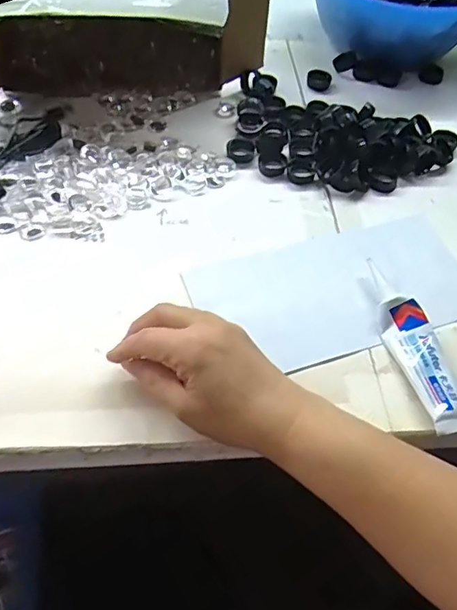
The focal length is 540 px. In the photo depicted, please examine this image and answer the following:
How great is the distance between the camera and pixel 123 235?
46.7cm

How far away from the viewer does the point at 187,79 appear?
60.5 cm

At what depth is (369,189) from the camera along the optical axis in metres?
0.52

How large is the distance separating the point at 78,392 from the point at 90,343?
40 millimetres

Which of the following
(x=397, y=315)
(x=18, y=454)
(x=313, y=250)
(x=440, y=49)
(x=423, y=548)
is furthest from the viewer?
(x=440, y=49)

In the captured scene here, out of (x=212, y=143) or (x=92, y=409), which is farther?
(x=212, y=143)

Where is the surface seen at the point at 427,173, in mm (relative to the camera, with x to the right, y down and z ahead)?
(207, -137, 552)

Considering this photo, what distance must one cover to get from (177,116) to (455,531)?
470 mm

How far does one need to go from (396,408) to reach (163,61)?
472 millimetres

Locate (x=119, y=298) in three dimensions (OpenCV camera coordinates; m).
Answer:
(-0.087, -0.005, 0.427)

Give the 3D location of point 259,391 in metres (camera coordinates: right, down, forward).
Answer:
(0.019, 0.053, 0.328)

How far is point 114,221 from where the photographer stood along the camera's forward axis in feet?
1.56

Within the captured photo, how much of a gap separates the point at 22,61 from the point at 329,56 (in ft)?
1.20

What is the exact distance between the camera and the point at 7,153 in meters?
0.49

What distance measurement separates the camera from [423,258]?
453 mm

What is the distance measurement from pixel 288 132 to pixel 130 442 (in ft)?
1.20

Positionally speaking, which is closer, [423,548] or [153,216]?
[423,548]

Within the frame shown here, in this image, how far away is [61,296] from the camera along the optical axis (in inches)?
16.82

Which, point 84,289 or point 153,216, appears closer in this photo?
point 84,289

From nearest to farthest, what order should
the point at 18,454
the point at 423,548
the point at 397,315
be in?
the point at 423,548, the point at 18,454, the point at 397,315

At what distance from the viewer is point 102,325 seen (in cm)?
41.2

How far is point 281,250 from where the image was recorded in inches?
18.49

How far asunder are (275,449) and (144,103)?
16.35 inches
